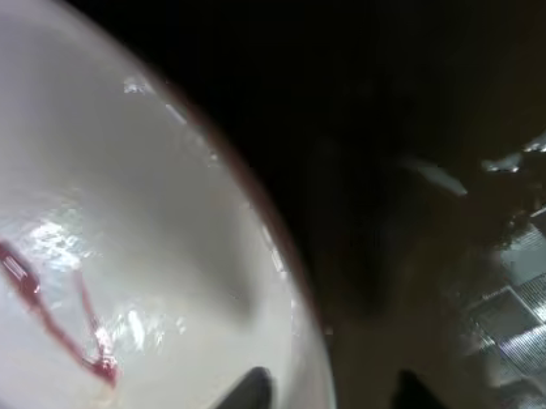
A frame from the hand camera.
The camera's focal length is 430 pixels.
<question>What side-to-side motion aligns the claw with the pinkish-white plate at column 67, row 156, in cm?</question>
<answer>left 6 cm</answer>
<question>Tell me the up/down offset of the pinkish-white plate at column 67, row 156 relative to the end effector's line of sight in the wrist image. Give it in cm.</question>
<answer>up 5 cm</answer>
